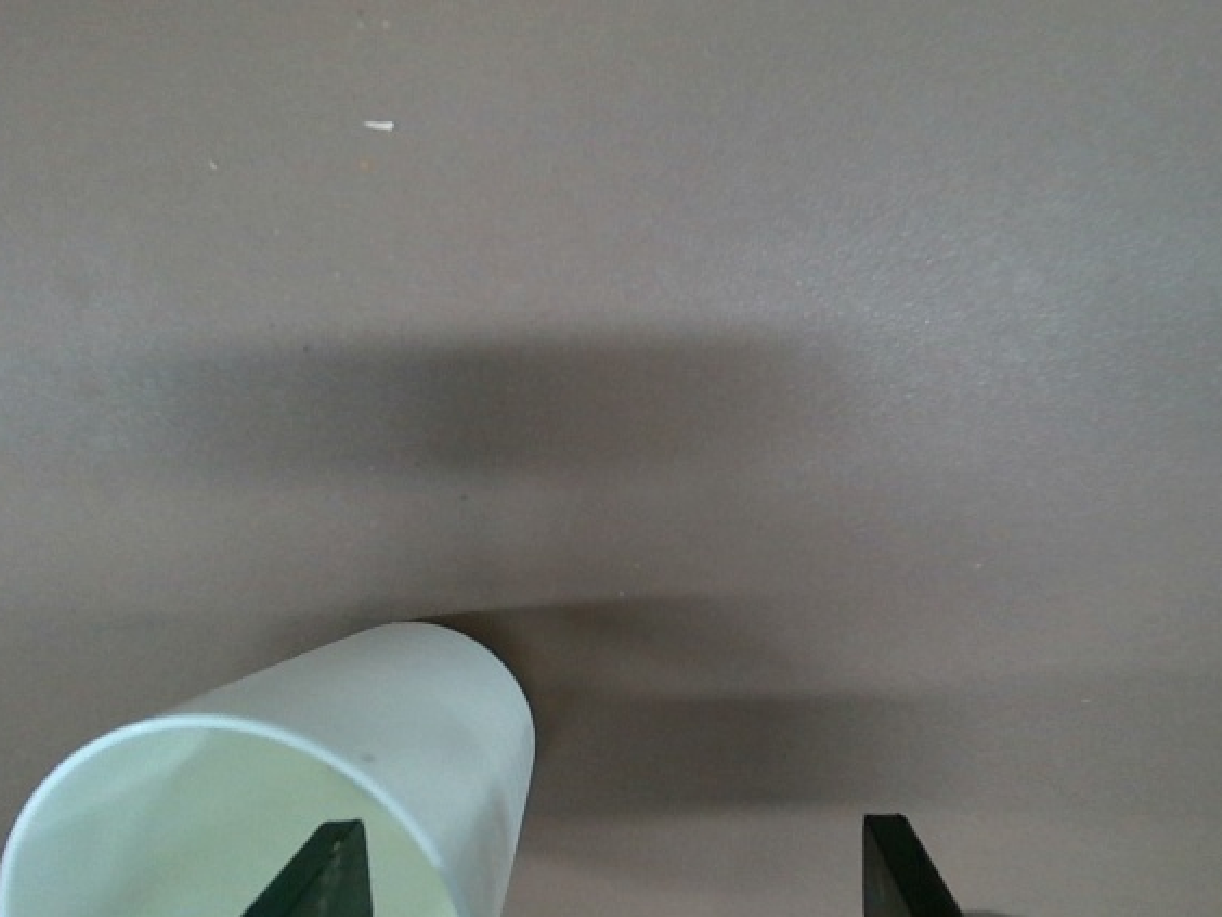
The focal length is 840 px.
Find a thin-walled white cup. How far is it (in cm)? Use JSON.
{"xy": [393, 727], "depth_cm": 13.8}
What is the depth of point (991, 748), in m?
0.194
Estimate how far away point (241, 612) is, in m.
0.202
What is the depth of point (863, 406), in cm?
18.3
